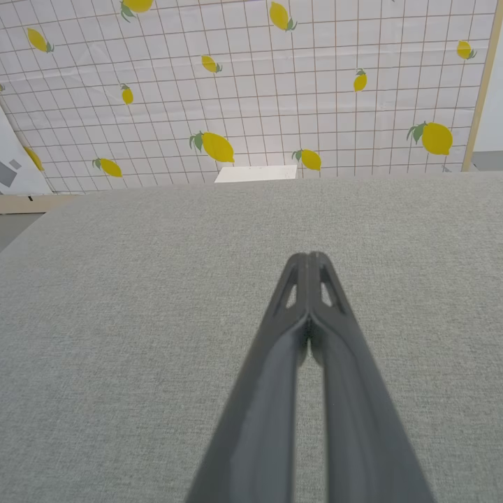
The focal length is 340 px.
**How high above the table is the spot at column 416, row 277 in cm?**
0.0

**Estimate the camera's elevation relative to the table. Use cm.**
21.1

